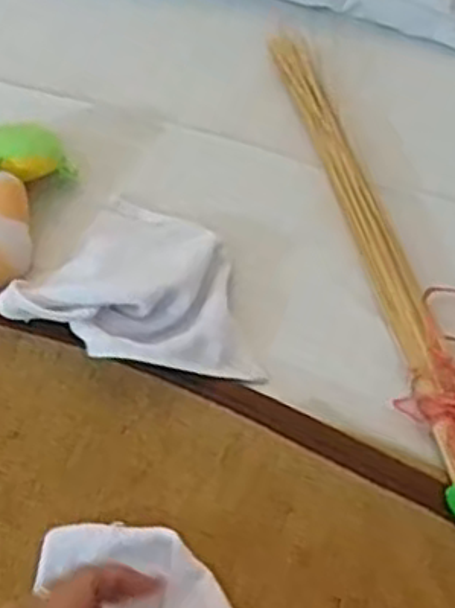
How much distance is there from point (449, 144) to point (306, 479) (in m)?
0.391

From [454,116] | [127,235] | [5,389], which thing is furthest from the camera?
[454,116]

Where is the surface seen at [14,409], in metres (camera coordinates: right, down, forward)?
(-0.149, 0.073, 0.638)

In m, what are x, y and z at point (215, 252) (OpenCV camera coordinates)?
(-0.010, -0.041, 0.725)

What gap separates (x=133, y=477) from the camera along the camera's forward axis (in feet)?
2.023

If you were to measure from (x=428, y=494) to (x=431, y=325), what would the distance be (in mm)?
128

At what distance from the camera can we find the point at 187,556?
1.880 ft

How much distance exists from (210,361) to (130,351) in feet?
0.190

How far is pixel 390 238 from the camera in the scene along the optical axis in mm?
741

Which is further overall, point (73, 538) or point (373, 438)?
point (373, 438)

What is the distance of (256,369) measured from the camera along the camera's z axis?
0.684 meters

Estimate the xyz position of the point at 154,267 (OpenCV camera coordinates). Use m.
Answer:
(-0.055, -0.028, 0.691)

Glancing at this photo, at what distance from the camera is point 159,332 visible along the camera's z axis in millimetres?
675

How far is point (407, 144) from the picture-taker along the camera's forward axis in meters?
0.860

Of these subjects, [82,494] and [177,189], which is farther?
[177,189]

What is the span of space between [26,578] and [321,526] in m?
0.188

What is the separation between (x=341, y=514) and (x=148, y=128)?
0.400 meters

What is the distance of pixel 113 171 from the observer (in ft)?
2.633

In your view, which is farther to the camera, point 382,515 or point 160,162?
point 160,162

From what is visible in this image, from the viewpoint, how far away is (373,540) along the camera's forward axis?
23.56 inches

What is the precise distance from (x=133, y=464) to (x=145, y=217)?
23.5 centimetres

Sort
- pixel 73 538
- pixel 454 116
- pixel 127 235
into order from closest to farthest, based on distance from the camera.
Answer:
pixel 73 538 → pixel 127 235 → pixel 454 116

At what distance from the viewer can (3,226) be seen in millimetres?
722
